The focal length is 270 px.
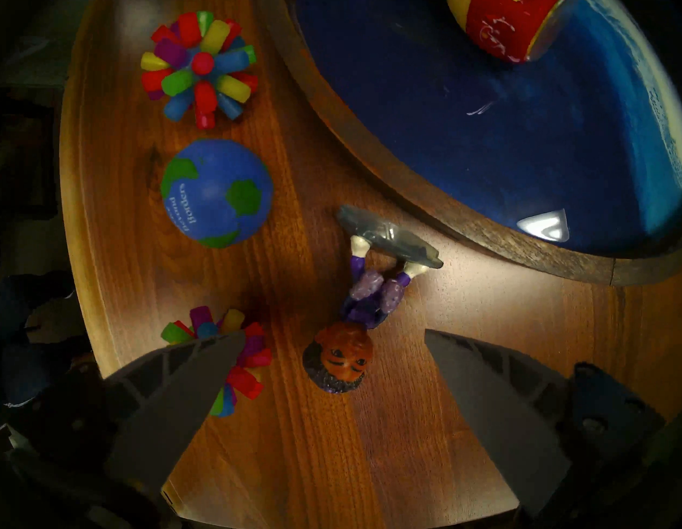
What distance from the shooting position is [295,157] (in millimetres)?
180

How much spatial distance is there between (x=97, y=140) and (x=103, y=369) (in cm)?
23.3

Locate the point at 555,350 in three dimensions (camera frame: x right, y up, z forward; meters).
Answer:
(0.156, -0.063, 0.171)

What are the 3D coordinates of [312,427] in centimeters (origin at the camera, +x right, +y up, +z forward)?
(-2.3, -13.3, 20.4)

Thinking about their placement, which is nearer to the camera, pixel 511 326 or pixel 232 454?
pixel 511 326

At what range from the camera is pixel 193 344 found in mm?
84

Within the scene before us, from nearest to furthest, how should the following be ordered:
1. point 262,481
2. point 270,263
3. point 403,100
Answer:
point 403,100
point 270,263
point 262,481

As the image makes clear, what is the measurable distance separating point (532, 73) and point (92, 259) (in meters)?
0.394

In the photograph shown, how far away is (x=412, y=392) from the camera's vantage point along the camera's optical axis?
0.621ft

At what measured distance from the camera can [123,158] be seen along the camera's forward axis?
20.0cm

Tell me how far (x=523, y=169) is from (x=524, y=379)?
5.45 inches

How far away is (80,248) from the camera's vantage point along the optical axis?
21.8cm

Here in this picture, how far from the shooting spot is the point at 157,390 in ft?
0.204

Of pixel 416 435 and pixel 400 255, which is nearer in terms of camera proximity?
pixel 400 255

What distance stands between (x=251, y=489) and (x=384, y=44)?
389 mm

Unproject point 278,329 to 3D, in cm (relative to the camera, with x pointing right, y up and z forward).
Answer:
(-4.7, -5.0, 19.7)

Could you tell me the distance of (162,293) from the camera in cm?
20.9

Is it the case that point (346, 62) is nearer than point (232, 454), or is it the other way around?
point (346, 62)

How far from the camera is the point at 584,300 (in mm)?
164

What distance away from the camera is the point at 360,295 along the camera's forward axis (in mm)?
148

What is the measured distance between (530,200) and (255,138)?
0.189 m

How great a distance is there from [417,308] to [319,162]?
0.122m

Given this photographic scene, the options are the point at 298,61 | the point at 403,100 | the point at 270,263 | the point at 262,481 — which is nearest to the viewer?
the point at 298,61
